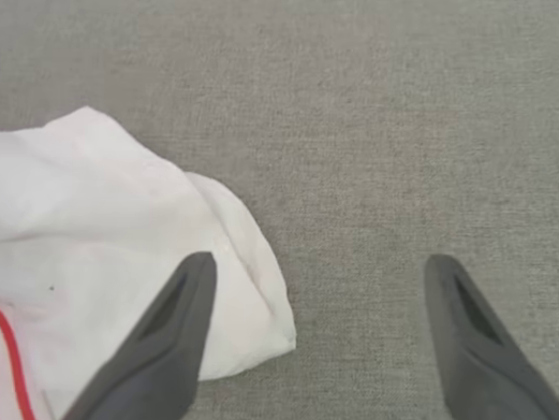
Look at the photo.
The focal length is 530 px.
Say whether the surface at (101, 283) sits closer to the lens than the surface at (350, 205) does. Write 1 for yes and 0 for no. 1
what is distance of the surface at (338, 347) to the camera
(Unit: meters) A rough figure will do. Roughly 0.20 m from the viewpoint.
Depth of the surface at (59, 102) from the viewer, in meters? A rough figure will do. Close to 0.27 m.
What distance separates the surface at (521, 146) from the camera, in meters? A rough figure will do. Close to 0.23 m.
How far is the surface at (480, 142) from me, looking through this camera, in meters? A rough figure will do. I'd estimate 0.23 m.
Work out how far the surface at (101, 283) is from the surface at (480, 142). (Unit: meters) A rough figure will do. Around 0.17 m.
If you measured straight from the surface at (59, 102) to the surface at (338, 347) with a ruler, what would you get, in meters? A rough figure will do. Roughly 0.18 m in a straight line.
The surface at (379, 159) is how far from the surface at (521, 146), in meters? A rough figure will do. It comes to 0.06 m.
